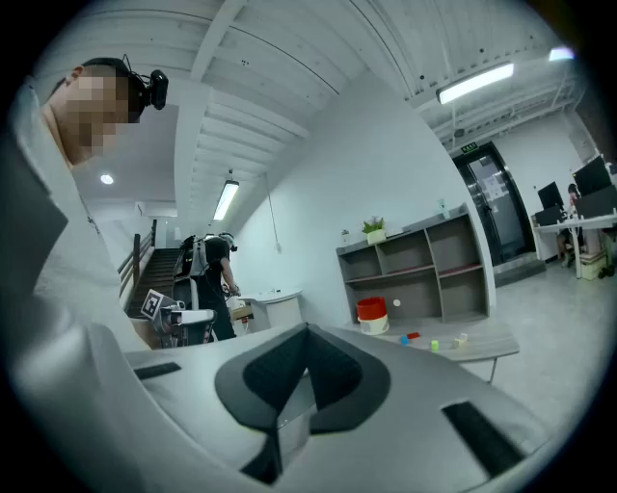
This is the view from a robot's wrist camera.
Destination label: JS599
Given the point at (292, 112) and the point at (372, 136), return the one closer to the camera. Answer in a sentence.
The point at (372, 136) is closest.
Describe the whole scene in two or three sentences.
A wide fisheye camera looks over a gripper toward a table that holds a red and white bucket, a few small colored blocks and a grey shelf unit with a plant on top. A person wearing a head-mounted device is close by on the left, and another person stands working at a table farther back near a staircase. On the right there are a dark door and desks with monitors.
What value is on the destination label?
The destination label says JS599.
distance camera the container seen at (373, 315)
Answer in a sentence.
Its depth is about 0.76 m.
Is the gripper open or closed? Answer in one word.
Open
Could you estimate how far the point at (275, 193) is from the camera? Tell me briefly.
1.93 m.
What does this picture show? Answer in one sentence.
A fisheye view of a white room shows a gripper in front of a table with small colored blocks and a red and white bucket, with people nearby.
